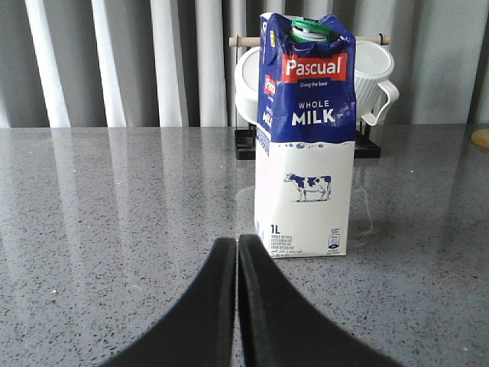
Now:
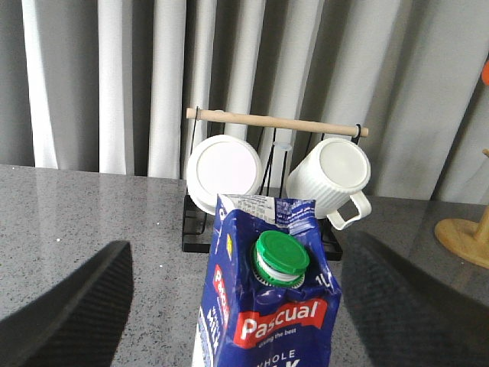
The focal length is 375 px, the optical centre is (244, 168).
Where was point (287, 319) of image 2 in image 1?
[319, 72]
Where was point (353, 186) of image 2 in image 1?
[379, 74]
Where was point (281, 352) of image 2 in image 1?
[318, 100]
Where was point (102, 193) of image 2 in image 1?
[165, 136]
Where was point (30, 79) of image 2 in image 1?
[100, 48]
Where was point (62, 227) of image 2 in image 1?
[137, 153]
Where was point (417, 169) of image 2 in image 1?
[449, 92]
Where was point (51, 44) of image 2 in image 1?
[115, 16]
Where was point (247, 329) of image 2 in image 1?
[290, 66]
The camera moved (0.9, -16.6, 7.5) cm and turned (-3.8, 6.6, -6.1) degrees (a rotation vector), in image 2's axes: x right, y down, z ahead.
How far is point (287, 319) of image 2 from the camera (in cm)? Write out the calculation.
In image 1: (319, 72)
Lens distortion: small
Corrected for the turn = (319, 72) rotated by (3.8, -6.6, 6.1) degrees = (287, 53)
Parallax in y = 53 - 319 = -266 px
Pixels from centre = 53 - 168 = -115 px
Depth = (focal length × move down - pixels from centre × move ahead) / parallax = (375 × (-16.6) - (-115) × 7.5) / (-266) = (-6225 - (-862.5)) / (-266) = -5362.5 / (-266) = 20.2 cm
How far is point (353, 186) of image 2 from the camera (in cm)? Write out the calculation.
In image 1: (379, 74)
Lens distortion: small
Corrected for the turn = (379, 74) rotated by (3.8, -6.6, 6.1) degrees = (344, 63)
Parallax in y = 63 - 186 = -123 px
Pixels from centre = 63 - 168 = -105 px
Depth = (focal length × move down - pixels from centre × move ahead) / parallax = (375 × (-16.6) - (-105) × 7.5) / (-123) = (-6225 - (-787.5)) / (-123) = -5437.5 / (-123) = 44.2 cm
